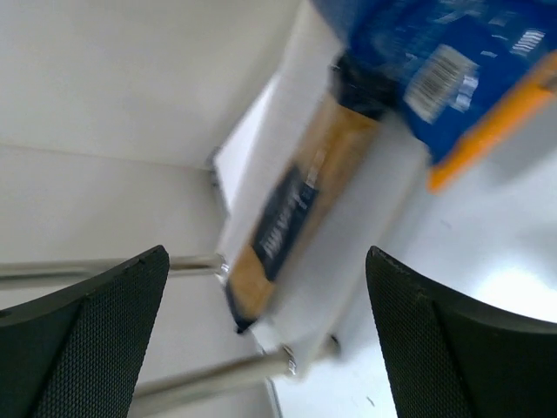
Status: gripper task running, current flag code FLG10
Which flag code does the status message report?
The status message reports flag code FLG10.

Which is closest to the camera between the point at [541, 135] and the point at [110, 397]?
point at [110, 397]

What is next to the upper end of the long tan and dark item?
A blue package with an orange edge

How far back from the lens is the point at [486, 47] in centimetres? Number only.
16.8

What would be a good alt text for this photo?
A blurry close-up from a gripper camera shows packaged items on a white surface beside metal rods.

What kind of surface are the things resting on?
They are on a smooth, pale surface that looks white or light grey.

